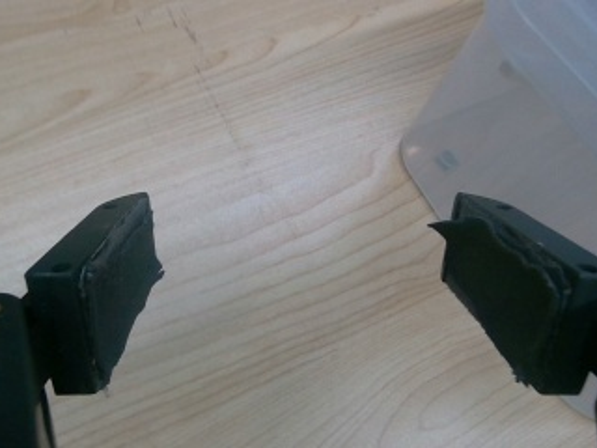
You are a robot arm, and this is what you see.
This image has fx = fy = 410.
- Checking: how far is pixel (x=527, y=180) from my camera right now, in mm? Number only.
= 165
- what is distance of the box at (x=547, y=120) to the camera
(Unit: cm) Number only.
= 14.8
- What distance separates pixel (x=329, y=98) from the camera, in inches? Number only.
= 9.5
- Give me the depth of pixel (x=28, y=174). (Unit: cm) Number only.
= 18.8
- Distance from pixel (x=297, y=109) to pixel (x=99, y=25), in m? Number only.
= 0.129
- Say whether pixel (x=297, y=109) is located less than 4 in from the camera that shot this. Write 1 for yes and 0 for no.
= 0
